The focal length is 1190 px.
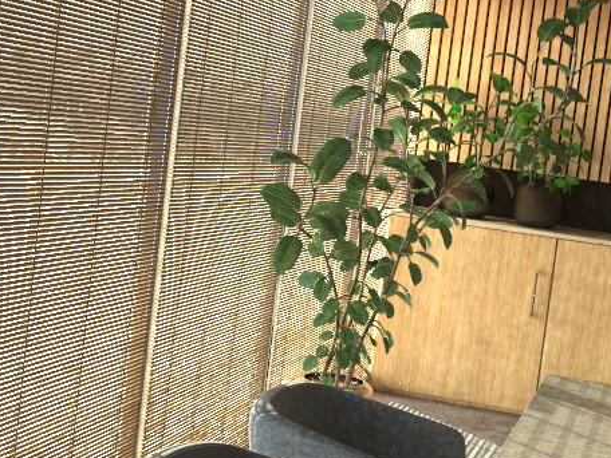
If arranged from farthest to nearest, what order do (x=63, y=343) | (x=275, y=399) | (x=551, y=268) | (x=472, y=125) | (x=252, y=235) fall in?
(x=472, y=125), (x=551, y=268), (x=252, y=235), (x=63, y=343), (x=275, y=399)

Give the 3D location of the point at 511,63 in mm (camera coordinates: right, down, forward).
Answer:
(1482, -1197, 8477)

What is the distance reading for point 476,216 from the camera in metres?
8.22

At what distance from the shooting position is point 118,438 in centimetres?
455

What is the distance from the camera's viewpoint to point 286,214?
556 centimetres

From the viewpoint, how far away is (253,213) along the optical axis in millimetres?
5612

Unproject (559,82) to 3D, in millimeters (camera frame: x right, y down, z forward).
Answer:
(1815, -1054, 8374)

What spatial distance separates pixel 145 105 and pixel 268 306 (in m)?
1.88

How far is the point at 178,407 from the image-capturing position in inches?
200

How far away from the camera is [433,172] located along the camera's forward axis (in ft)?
29.2

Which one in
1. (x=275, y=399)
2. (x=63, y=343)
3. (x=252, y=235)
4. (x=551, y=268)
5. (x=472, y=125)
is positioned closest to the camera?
(x=275, y=399)

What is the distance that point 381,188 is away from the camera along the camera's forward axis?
6.02 meters

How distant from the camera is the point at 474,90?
856 centimetres

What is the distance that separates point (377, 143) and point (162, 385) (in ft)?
5.13

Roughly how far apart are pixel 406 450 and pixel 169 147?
4.93 feet

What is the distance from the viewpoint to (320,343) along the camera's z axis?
7.02 meters

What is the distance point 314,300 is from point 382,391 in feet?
5.71

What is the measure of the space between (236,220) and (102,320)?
4.08 ft

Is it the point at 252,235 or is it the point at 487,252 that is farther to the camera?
the point at 487,252

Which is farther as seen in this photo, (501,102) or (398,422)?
(501,102)

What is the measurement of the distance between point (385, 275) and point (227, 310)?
1.21m

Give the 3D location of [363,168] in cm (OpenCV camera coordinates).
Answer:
(36, -38, 739)

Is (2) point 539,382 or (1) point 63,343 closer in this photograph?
(1) point 63,343
